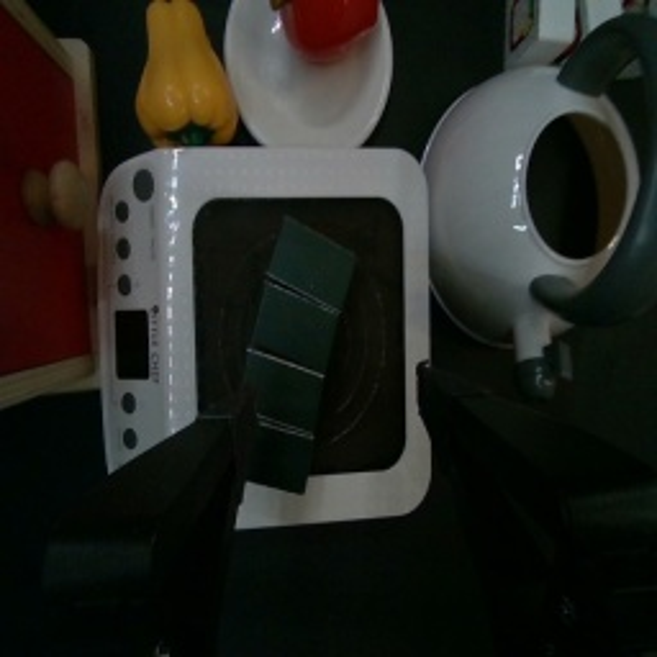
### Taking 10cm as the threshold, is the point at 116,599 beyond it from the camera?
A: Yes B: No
B

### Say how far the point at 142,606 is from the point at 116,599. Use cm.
0.4cm

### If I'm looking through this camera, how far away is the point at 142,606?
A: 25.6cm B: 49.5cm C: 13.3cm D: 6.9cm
D

